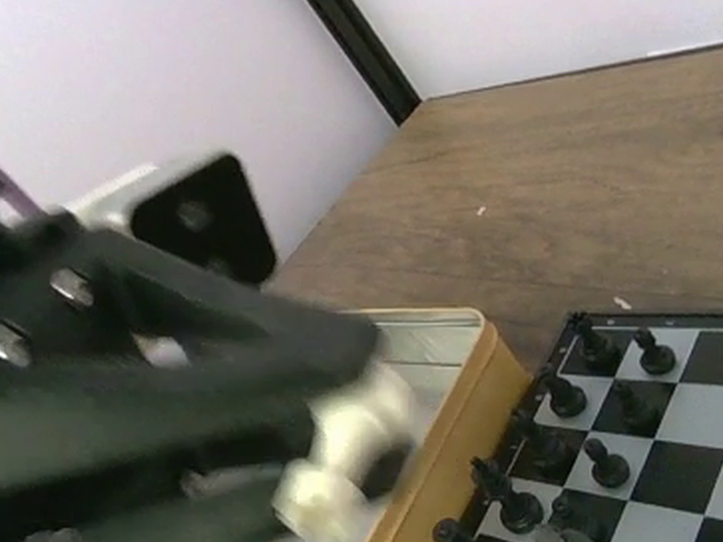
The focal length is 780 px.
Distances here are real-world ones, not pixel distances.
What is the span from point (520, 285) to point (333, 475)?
40.3 cm

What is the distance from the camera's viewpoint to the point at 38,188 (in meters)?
0.681

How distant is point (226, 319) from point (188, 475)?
4.6cm

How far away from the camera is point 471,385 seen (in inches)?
15.56

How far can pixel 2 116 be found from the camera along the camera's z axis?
2.168 feet

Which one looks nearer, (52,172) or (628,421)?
(628,421)

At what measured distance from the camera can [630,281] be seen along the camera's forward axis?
457 mm

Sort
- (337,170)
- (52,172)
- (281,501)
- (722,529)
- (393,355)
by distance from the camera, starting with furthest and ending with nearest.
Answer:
(337,170) → (52,172) → (393,355) → (722,529) → (281,501)

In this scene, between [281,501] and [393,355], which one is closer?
[281,501]

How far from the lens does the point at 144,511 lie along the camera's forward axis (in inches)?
5.85

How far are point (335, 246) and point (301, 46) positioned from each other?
0.821 feet

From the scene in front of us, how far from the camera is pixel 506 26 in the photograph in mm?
732

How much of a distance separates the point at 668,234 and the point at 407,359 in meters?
0.173

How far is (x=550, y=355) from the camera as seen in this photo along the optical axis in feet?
1.395

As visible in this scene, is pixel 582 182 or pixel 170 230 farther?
pixel 582 182

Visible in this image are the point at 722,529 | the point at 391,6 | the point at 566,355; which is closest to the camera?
the point at 722,529

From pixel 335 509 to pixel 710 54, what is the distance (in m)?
0.559

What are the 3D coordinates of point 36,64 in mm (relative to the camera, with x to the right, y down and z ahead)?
(-290, -184, 675)

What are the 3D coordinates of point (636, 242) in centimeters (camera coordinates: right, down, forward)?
(16.2, -1.7, 47.8)

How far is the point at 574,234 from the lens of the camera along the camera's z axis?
1.706 feet

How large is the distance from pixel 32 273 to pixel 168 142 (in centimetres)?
62.0

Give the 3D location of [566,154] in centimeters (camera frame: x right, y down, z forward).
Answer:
(15.2, -8.6, 59.7)

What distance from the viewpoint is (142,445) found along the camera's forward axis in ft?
0.406
